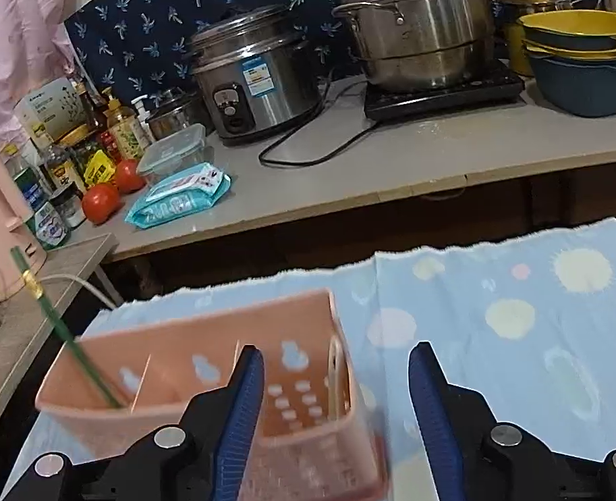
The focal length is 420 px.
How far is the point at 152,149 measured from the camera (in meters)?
0.85

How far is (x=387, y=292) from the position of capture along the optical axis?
40.3 centimetres

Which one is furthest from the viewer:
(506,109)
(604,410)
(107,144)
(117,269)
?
(107,144)

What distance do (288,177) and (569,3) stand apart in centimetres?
66.5

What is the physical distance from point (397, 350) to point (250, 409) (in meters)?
0.26

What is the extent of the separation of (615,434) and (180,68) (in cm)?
121.9

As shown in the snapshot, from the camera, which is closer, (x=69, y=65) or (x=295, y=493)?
(x=295, y=493)

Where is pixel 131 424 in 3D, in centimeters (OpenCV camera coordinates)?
(-9.0, 8.6, 18.4)

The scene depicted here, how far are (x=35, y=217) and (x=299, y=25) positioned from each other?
761 mm

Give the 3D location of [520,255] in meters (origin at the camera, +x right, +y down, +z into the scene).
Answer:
(0.211, 0.005, 0.380)

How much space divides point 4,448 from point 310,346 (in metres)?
0.46

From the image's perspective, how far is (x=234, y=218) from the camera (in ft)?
1.96

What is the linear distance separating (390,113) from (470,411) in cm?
65.4

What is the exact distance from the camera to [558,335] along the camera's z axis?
0.956ft

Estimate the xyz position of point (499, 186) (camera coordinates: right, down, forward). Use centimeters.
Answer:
(30.3, -10.3, 61.0)

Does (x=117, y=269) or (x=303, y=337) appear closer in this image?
(x=303, y=337)

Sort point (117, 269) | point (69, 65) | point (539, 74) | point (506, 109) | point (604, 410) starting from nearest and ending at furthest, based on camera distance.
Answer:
point (604, 410), point (539, 74), point (506, 109), point (117, 269), point (69, 65)

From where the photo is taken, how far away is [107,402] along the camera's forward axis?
0.25 metres

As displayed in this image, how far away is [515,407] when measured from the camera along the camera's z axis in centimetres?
25.9

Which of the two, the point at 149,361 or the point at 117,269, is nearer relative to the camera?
the point at 149,361

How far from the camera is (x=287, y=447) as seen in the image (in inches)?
7.69

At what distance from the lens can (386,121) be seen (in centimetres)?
70.3

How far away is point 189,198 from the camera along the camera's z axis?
65.1 cm
